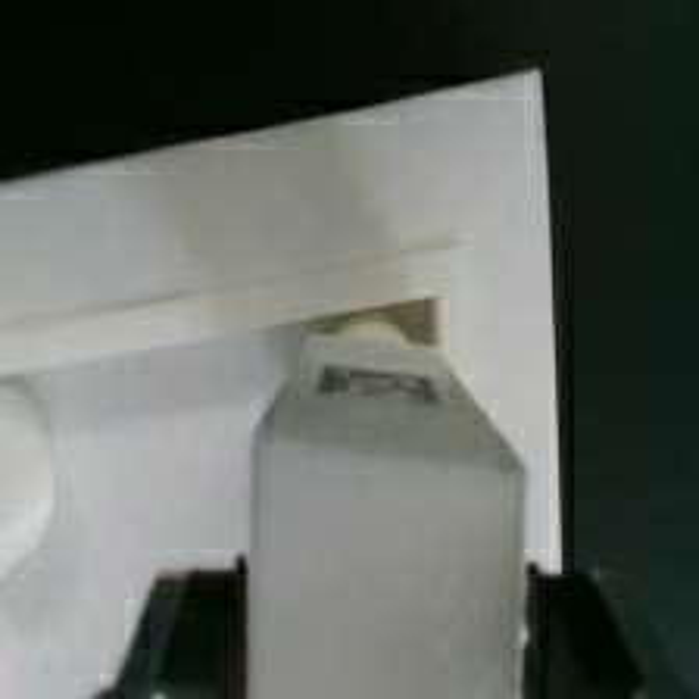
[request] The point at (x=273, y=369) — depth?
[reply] approx. 15 centimeters
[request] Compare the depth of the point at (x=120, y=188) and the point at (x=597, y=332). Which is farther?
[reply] the point at (x=597, y=332)
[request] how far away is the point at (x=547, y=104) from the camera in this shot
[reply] approx. 14 centimeters
